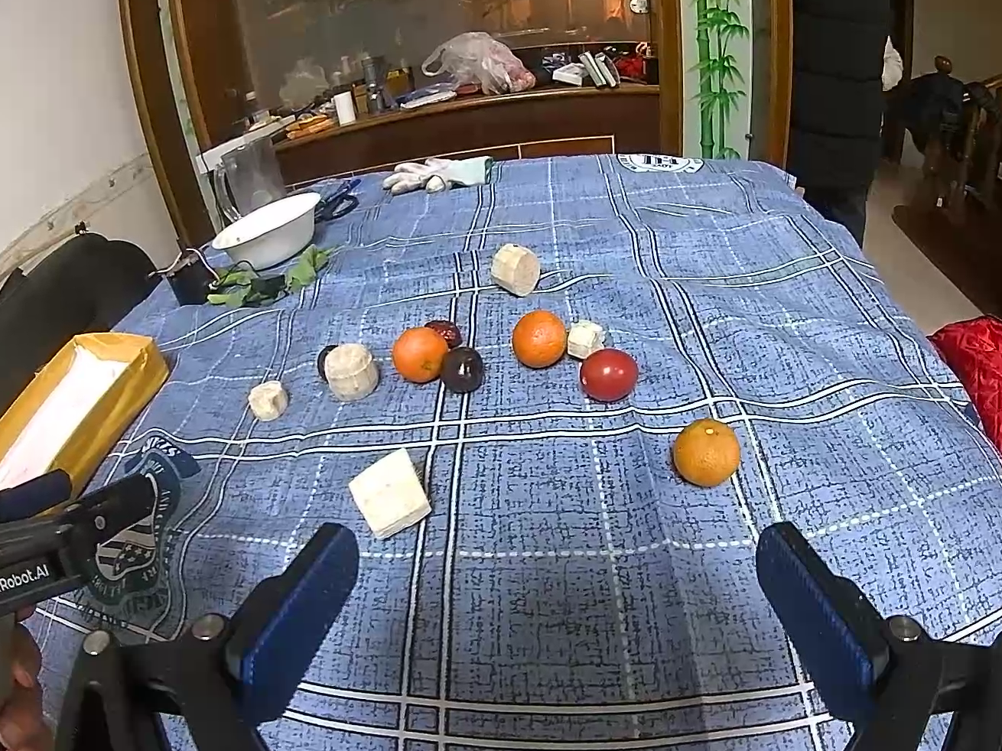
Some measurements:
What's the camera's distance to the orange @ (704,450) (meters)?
It's 0.206 m away.
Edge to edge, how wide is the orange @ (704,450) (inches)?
The orange @ (704,450): about 1.2 in.
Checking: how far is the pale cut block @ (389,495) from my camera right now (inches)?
I'd say 7.8 in.
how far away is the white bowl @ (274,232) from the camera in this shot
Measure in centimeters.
Around 43.8 cm.
